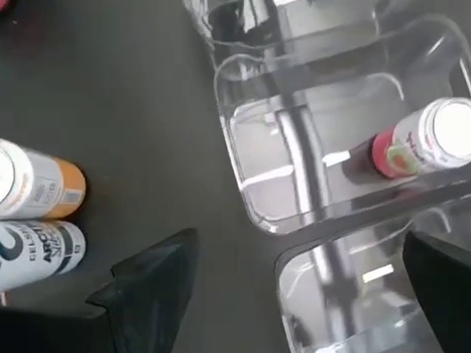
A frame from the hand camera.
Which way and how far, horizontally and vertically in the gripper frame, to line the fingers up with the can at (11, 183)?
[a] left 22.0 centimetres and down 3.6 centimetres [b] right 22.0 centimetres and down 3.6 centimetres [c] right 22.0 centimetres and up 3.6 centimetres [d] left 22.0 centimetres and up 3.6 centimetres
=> a
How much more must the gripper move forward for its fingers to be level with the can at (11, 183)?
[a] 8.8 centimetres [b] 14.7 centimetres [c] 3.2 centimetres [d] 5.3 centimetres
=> b
